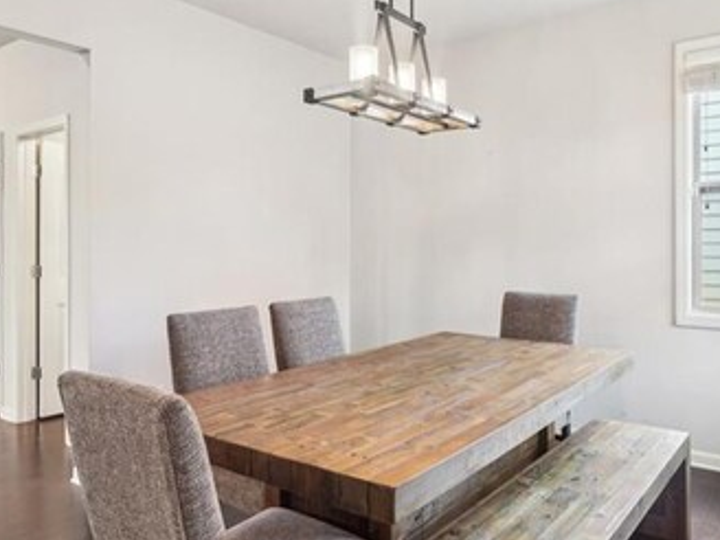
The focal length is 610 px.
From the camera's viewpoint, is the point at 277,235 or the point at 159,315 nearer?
the point at 159,315

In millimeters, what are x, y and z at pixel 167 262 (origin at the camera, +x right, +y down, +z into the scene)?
(-1173, -58, 3854)

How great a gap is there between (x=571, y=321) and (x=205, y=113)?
8.66 feet

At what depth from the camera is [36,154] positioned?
4.84m

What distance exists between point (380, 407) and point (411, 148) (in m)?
3.11

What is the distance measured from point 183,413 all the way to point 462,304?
3.47 meters

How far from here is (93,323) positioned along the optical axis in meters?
3.51

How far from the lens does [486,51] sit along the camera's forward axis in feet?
14.3

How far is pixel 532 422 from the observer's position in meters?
1.91

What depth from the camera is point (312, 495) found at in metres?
1.50

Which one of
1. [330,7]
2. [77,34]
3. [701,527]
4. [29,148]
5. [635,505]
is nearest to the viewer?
[635,505]

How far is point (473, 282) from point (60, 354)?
125 inches

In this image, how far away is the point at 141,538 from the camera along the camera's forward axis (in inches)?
55.1

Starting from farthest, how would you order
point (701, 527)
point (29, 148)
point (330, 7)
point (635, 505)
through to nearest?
point (29, 148)
point (330, 7)
point (701, 527)
point (635, 505)

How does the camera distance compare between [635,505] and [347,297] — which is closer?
[635,505]

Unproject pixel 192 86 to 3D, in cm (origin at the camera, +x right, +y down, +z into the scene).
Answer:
(-107, -118, 393)

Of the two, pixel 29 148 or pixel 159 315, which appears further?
pixel 29 148

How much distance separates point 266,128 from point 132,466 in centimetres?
342

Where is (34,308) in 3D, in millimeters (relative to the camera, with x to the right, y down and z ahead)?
(-2444, 275, 4796)

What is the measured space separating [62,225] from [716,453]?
4.69 m

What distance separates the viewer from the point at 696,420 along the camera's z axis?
138 inches

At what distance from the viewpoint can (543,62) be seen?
159 inches

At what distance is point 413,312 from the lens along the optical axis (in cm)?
481
